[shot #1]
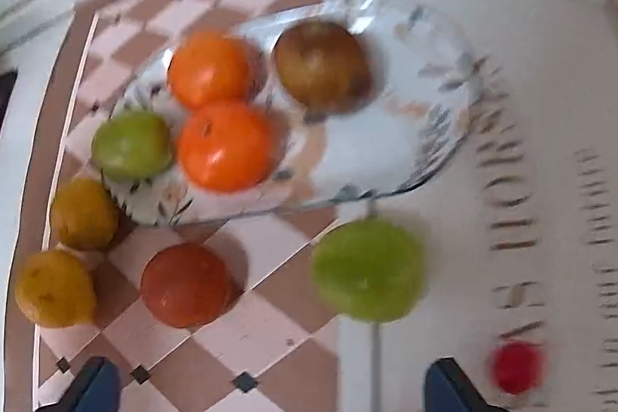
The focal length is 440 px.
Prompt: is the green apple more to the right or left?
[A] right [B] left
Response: [B] left

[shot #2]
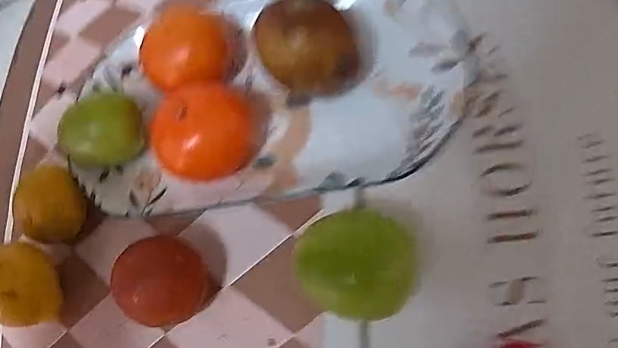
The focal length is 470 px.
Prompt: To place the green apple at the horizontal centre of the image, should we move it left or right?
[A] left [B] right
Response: [B] right

